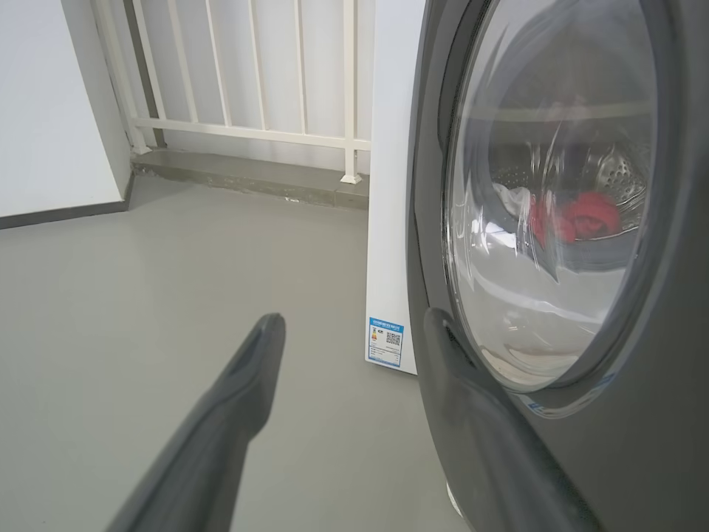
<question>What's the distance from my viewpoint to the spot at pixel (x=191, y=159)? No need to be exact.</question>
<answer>Somewhere near 1.57 m.</answer>
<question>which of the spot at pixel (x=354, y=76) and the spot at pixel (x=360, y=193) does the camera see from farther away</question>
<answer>the spot at pixel (x=360, y=193)</answer>
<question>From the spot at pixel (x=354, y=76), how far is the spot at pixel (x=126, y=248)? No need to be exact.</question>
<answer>Close to 0.89 m.</answer>
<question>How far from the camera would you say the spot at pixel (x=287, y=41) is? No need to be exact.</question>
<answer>It's about 1.14 m away.</answer>
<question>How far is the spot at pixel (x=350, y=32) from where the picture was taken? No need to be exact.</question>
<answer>Somewhere near 1.03 m.</answer>
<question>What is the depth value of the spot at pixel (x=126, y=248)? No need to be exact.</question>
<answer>I'd estimate 1.15 m.</answer>
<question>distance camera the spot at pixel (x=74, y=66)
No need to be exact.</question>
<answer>Estimated at 1.13 m.</answer>
